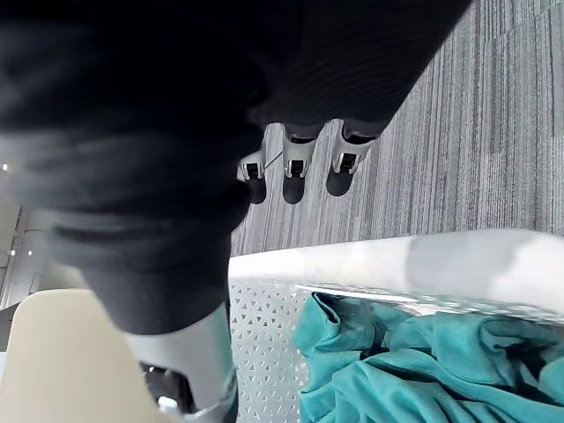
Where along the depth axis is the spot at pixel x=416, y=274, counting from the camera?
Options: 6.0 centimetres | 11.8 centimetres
11.8 centimetres
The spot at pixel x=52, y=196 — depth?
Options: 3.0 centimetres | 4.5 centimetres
4.5 centimetres
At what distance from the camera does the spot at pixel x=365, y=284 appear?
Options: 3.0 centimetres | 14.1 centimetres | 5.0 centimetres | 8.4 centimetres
14.1 centimetres
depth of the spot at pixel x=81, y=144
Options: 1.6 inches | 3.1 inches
1.6 inches
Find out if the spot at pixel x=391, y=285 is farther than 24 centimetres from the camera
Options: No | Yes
No
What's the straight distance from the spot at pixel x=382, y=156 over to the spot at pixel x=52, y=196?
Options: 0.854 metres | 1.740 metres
0.854 metres
